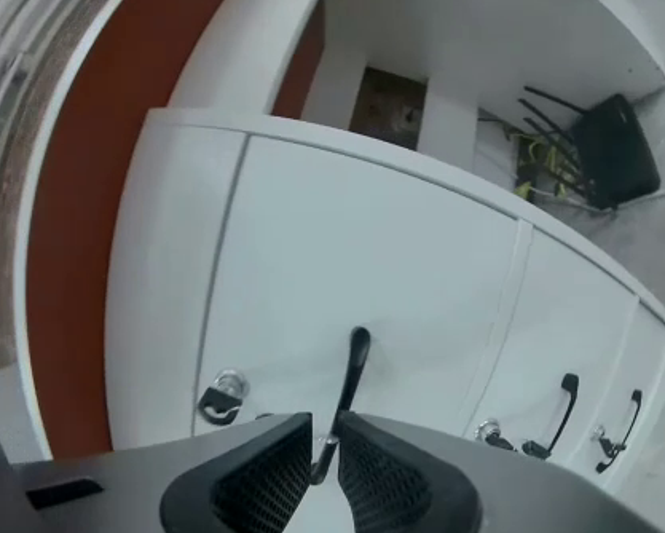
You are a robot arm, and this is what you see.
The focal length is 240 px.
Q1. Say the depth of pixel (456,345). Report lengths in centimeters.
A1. around 12.5 cm

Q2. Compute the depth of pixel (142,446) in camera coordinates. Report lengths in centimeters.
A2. around 12.5 cm

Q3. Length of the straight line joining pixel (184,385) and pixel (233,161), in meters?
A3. around 0.142 m

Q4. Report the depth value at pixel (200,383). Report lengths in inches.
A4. around 5.0 in

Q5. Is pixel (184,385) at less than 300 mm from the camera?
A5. yes

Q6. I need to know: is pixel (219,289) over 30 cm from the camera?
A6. no

